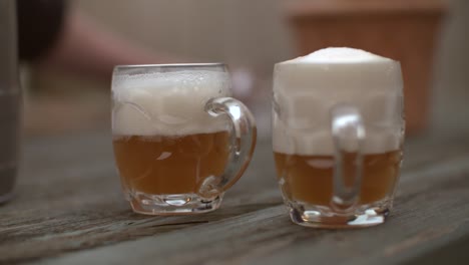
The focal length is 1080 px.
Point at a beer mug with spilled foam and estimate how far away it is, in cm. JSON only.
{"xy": [337, 137], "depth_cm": 63.9}
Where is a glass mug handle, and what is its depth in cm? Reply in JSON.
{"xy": [347, 157], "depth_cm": 64.3}
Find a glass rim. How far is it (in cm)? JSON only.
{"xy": [169, 65], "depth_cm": 72.7}
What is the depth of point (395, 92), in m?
0.68
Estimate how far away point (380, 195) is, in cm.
68.5
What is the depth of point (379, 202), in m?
0.69
